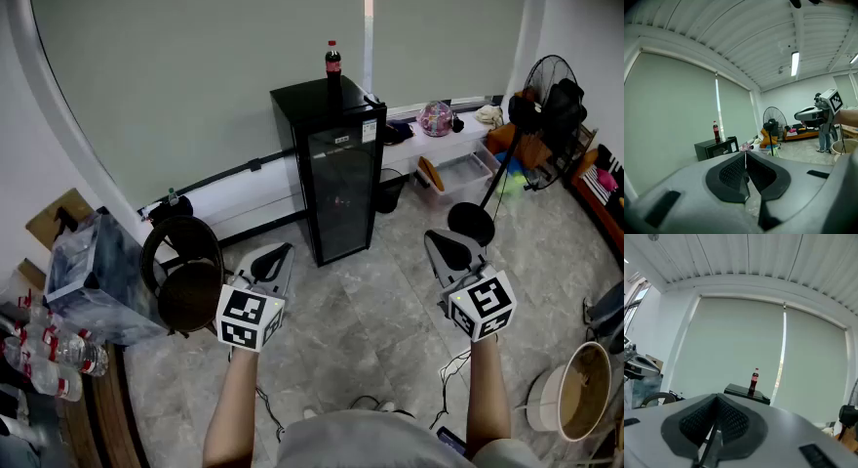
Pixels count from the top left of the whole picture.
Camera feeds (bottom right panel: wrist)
The distance from the camera to the spot at column 734, row 310 is 1.546 meters.
The Euclidean distance from the spot at column 656, row 356 to the bottle @ column 753, row 381 measures 1.683 meters.
The actual distance between the spot at column 772, row 336 and the spot at column 723, row 343 is close to 0.803 meters.
